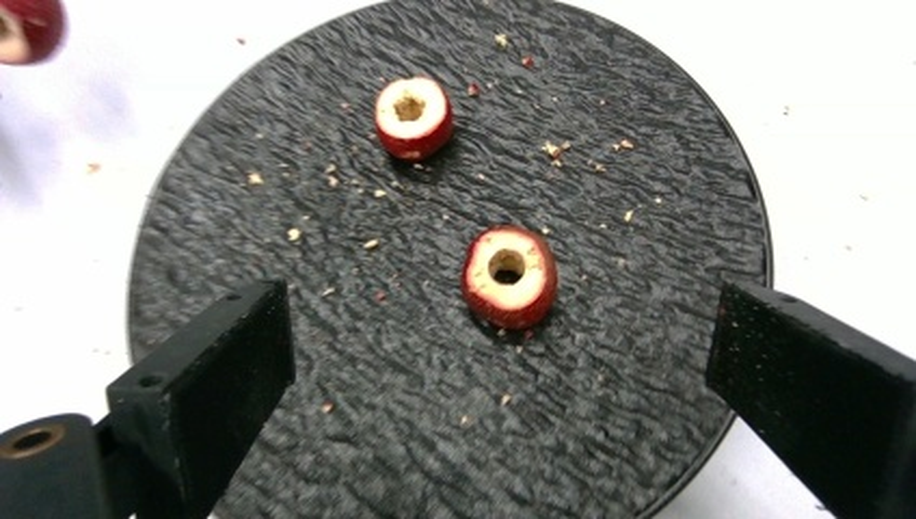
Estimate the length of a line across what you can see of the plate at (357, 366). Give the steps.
Real size ≈ 20.6 cm
Opposite edges: (135, 259), (772, 259)
Size in the image = 772 - 135 = 637 px
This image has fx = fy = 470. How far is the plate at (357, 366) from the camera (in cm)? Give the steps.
Distance from the camera = focal length * real size / size in the image = 470 * 20.6 / 637 = 15.2 cm
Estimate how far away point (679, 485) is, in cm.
11.6
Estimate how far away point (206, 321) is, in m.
0.074
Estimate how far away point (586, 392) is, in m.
0.136
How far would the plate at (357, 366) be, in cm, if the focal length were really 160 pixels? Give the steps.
Distance from the camera = focal length * real size / size in the image = 160 * 20.6 / 637 = 5.2 cm
